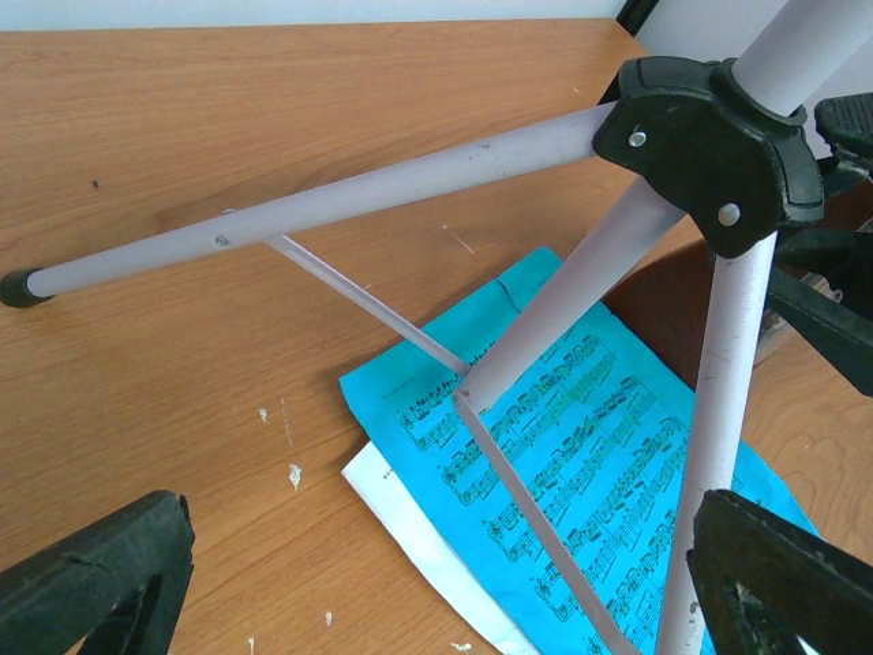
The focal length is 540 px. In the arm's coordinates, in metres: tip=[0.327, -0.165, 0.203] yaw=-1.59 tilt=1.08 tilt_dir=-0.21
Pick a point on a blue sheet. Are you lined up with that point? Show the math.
Blue sheet: at (592, 423)
Where the gripper would land if it went straight down: (300, 632)
Offset right in the picture: about 0.176 m
Offset up in the picture: about 0.128 m
Picture right, in the arm's axes = (cos(yaw), sin(yaw)) = (cos(-1.59), sin(-1.59)) = (-0.019, -1.000)
Picture up, in the arm's axes = (-sin(yaw), cos(yaw)) = (1.000, -0.019)
Move = offset right * picture right + offset up * picture up = 0.176 * (-0.019, -1.000) + 0.128 * (1.000, -0.019) = (0.125, -0.178) m
Goal = tip + move = (0.327, -0.165) + (0.125, -0.178) = (0.452, -0.343) m
Distance to move = sqrt(0.125^2 + (-0.178)^2) = 0.218 m
Lined up (within 0.02 m)? 0.218 >= 0.02, so no
